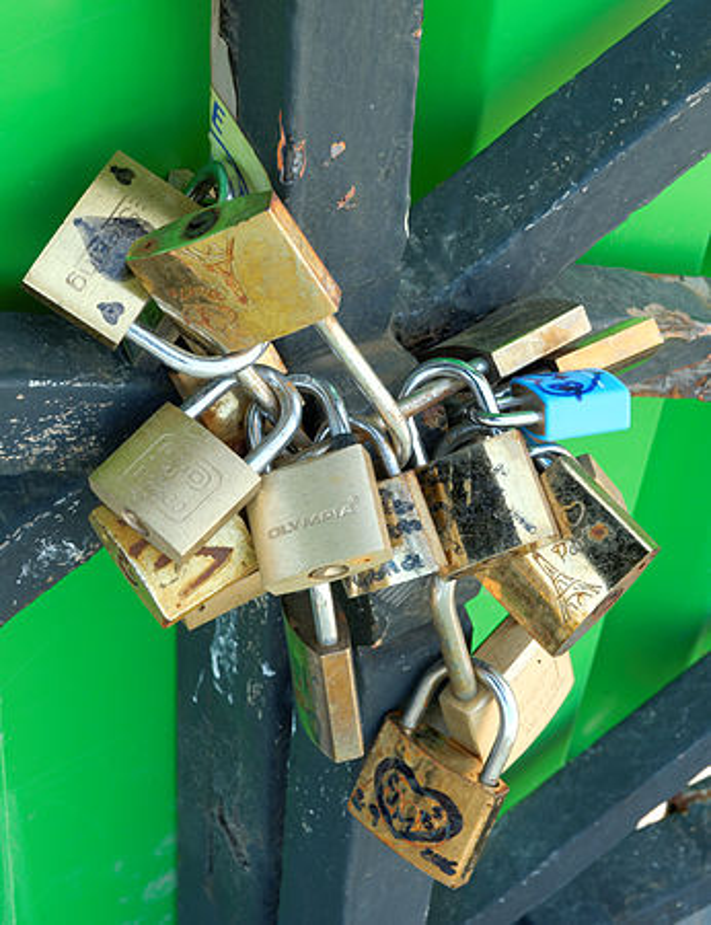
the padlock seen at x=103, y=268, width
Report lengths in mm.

I'd say 49 millimeters.

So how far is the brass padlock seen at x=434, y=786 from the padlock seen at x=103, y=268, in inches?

It comes to 8 inches.

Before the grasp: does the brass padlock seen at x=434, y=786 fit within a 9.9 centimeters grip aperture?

yes

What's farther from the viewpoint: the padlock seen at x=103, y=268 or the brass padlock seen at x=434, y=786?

My answer is the brass padlock.

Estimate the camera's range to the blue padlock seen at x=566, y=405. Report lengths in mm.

The depth is 452 millimeters.

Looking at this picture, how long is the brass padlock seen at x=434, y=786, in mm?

It measures roughly 71 millimeters.

